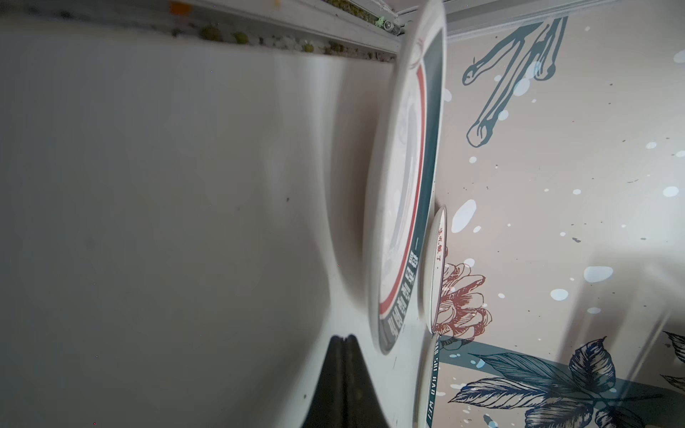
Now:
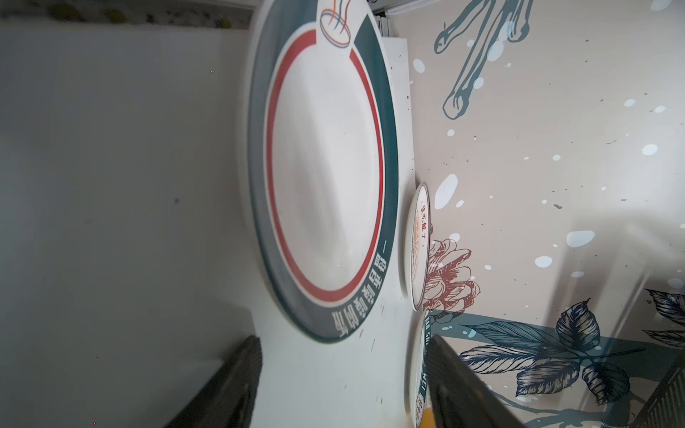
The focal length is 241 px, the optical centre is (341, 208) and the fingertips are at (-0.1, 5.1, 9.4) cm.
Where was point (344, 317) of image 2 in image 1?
[388, 327]
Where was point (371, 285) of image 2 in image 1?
[403, 298]
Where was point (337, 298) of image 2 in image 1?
[384, 308]
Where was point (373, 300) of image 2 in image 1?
[404, 313]
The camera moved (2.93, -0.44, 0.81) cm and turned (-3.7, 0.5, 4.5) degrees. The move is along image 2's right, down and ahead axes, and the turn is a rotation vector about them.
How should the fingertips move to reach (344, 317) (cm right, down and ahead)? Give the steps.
Same point in image 1: (388, 327)
Lens distortion: small
Corrected for the turn = (388, 327) rotated by (3.7, -0.5, -4.5) degrees = (393, 304)
Parallax in x = 393 - 344 = 49 px
Pixels from centre = 393 - 341 = 52 px
Depth = (focal length · move right - pixels from centre · move ahead) / parallax = (241 · 2.93 - 52 · 0.81) / 49 = (706.13 - 42.12) / 49 = 664.01 / 49 = 13.6 cm
Right of the camera ≈ 0.2 cm
Down from the camera ≈ 5.7 cm
Offset = (right, down, depth) - fingertips = (0.2, 5.7, 13.6) - (-0.1, 5.1, 9.4) = (0.3, 0.6, 4.2) cm
Between the fingers? no
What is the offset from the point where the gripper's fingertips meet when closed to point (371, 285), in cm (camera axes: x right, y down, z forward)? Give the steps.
Same point in image 1: (403, 298)
Lens distortion: small
Corrected for the turn = (403, 298) rotated by (3.7, -0.5, -4.5) degrees = (406, 276)
Parallax in x = 406 - 371 = 35 px
Pixels from centre = 406 - 341 = 65 px
Depth = (focal length · move right - pixels from centre · move ahead) / parallax = (241 · 2.93 - 65 · 0.81) / 35 = (706.13 - 52.65) / 35 = 653.48 / 35 = 18.7 cm
Right of the camera ≈ 2.3 cm
Down from the camera ≈ 5.5 cm
Offset = (right, down, depth) - fingertips = (2.3, 5.5, 18.7) - (-0.1, 5.1, 9.4) = (2.4, 0.4, 9.3) cm
Between the fingers? no
